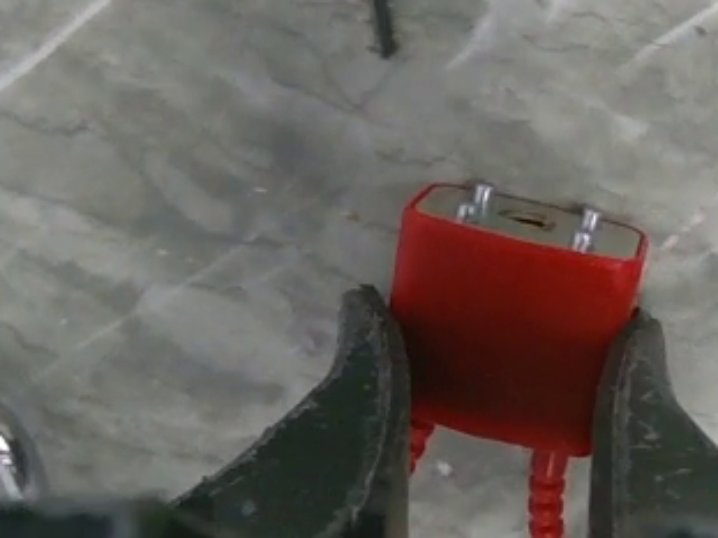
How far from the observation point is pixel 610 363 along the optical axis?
12.5 centimetres

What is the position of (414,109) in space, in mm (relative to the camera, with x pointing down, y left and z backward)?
(-24, -9, -148)

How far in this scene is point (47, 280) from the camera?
0.577 feet

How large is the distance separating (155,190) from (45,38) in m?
0.028

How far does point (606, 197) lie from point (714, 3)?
0.105 ft

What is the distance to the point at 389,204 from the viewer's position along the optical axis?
6.08 inches

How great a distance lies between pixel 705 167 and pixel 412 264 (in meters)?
0.045

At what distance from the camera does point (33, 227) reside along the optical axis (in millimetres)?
173

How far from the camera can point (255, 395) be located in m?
0.172

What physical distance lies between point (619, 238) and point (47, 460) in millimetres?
108

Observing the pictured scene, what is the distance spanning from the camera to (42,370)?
182 millimetres

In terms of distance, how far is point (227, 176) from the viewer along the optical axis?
161 mm

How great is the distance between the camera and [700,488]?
0.266ft

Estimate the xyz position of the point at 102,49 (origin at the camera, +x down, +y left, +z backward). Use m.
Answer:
(-0.033, 0.037, -0.160)

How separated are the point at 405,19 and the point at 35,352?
85 millimetres

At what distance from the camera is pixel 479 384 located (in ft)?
0.360

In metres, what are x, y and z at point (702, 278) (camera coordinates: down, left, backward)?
(0.002, -0.052, -0.144)
